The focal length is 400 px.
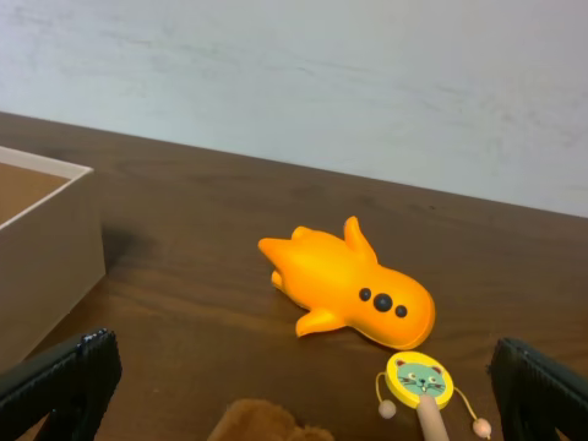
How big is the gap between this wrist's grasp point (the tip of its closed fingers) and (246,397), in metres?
0.200

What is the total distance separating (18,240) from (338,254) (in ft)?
0.724

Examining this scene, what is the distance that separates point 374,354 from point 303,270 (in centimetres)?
8.9

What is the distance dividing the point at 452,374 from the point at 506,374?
25.5 centimetres

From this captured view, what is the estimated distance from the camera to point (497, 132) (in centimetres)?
57.6

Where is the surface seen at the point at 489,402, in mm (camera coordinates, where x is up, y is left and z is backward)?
(-138, -148, -296)

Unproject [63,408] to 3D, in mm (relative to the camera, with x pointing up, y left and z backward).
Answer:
(-36, 45, -77)

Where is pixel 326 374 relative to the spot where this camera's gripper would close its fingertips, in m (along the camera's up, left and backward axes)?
(-0.081, -0.023, -0.203)

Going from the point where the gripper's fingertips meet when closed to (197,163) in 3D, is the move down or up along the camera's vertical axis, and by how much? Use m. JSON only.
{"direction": "up", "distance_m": 0.116}

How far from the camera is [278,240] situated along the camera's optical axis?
0.342 m

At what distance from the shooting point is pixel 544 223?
581 millimetres

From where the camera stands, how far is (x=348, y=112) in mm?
577

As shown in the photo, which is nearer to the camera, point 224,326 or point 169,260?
point 224,326

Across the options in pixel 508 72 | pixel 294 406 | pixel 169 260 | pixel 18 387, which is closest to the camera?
pixel 18 387

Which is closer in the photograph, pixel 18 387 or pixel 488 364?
pixel 18 387

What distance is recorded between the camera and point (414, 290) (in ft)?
0.982

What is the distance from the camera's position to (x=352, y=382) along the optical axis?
294 mm

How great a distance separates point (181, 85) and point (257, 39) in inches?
5.06

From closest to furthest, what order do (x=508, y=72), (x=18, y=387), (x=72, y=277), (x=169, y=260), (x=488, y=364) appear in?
(x=18, y=387), (x=72, y=277), (x=488, y=364), (x=169, y=260), (x=508, y=72)

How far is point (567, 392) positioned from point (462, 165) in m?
0.588

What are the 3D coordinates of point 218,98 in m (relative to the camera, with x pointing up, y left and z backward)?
(0.178, 0.110, -0.581)

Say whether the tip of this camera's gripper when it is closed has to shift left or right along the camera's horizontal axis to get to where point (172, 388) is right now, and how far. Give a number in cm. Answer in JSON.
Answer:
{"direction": "left", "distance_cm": 8.4}

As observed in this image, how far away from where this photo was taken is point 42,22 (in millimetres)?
543

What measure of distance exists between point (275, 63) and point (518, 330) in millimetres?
440

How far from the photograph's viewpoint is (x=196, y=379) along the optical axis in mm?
278

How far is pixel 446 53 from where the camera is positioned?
52.8cm

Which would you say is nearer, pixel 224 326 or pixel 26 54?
pixel 224 326
